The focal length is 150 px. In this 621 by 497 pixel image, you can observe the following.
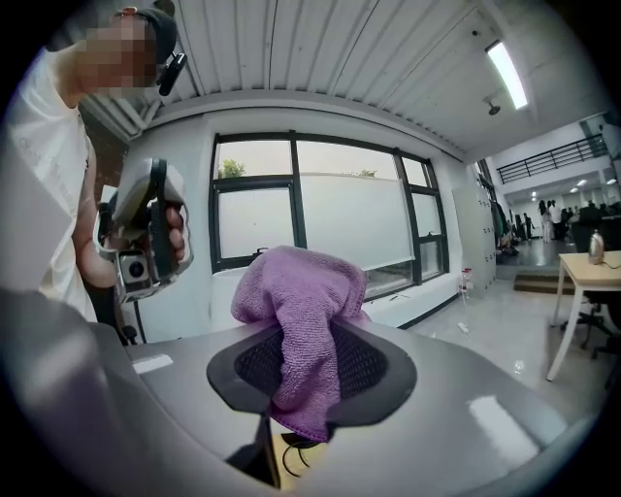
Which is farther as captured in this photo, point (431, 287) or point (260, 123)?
point (431, 287)

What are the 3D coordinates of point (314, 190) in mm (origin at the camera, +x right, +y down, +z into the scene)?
(31, -629, 1634)

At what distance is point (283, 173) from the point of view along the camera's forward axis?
61.37 inches

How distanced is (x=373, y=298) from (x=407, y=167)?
2196 mm

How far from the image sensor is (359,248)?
173.6cm

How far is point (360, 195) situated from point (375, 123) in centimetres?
106.1

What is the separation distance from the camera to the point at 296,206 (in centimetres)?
149.1

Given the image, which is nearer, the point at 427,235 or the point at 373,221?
the point at 373,221

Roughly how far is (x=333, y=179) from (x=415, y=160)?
1.81 meters

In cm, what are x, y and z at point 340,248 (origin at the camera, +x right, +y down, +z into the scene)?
(32.3, 3.3, 167.6)

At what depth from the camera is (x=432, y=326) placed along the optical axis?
4.417 feet

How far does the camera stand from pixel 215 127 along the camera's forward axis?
1.23 meters

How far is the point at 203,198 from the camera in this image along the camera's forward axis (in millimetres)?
1170

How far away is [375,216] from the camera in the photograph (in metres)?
1.81

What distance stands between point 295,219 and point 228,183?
81.1 centimetres

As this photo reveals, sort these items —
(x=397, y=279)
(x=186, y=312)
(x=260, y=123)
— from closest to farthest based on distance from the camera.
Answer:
(x=186, y=312) → (x=260, y=123) → (x=397, y=279)

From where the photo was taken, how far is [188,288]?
3.247ft

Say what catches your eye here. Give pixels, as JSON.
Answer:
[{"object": "cloth", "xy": [301, 290]}]
